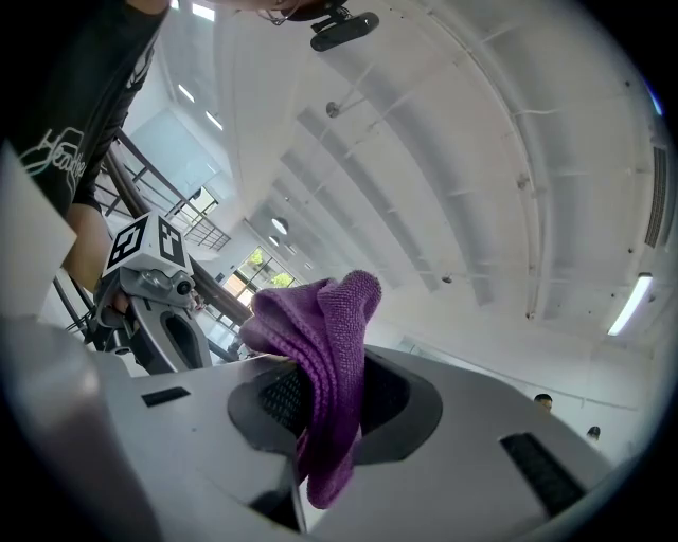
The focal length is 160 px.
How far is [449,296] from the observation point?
4.077 meters

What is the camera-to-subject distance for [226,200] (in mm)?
4190

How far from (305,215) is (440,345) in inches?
231.20

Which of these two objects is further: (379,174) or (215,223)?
(215,223)

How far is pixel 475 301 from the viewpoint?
333.4cm

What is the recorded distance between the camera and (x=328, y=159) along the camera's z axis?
10.585 ft

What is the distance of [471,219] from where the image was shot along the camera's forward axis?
2199 millimetres

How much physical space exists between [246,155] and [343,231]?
133.13 inches

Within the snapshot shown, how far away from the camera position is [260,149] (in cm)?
300.7

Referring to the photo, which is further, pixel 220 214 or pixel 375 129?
pixel 220 214

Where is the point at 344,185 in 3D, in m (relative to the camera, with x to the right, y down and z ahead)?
(0.152, -1.995, 3.649)

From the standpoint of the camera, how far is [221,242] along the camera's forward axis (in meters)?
6.225

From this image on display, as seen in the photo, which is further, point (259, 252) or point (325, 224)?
point (259, 252)

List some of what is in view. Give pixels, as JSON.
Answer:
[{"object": "cloth", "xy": [323, 339]}]

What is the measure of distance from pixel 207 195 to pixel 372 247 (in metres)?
5.936

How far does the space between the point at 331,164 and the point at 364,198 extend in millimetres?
1124

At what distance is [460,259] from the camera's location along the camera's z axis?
2859 millimetres

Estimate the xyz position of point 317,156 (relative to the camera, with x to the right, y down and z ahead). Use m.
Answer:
(-0.505, -2.648, 3.338)
